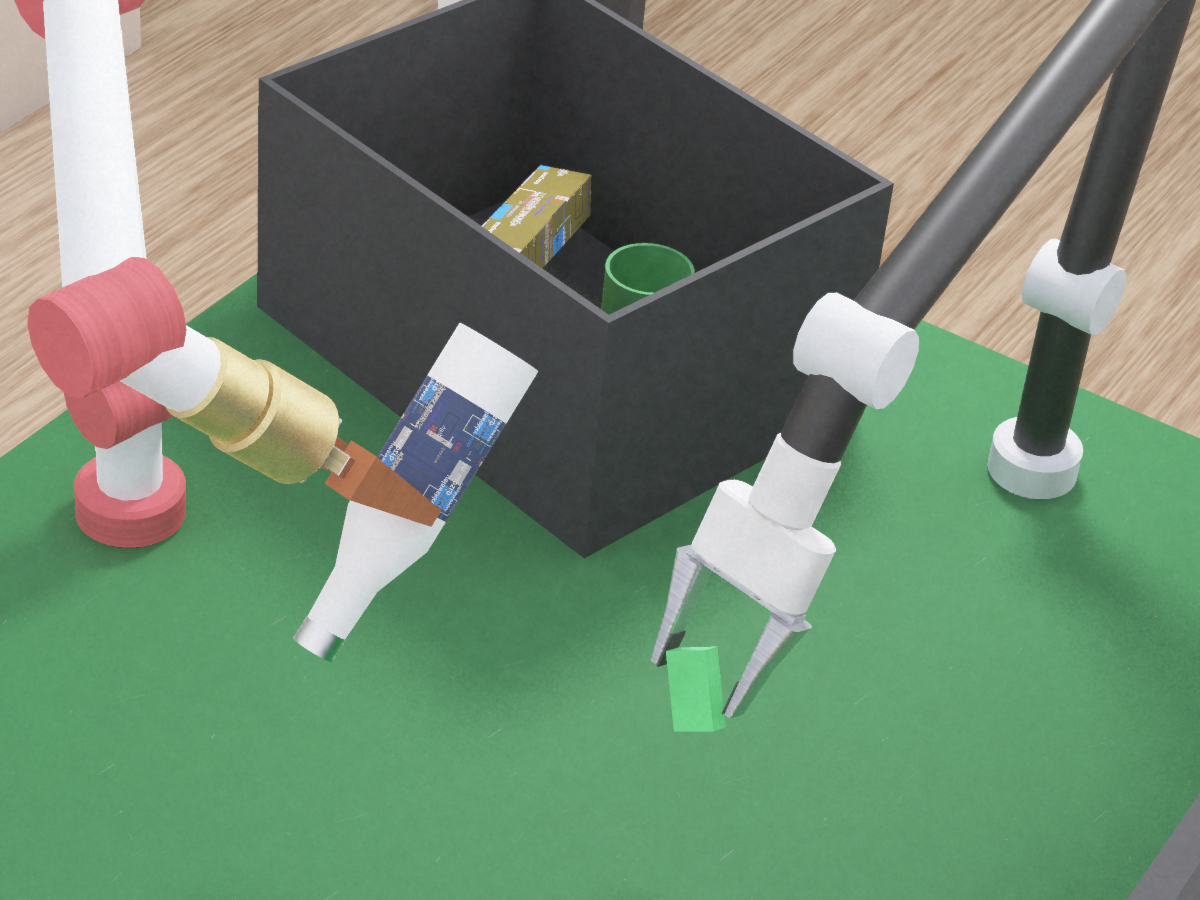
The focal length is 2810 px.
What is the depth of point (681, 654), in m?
1.844
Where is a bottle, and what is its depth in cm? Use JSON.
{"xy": [430, 465], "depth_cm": 179.8}
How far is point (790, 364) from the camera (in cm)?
217.8
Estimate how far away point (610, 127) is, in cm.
236.6
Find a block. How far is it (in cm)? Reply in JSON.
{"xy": [695, 689], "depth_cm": 184.1}
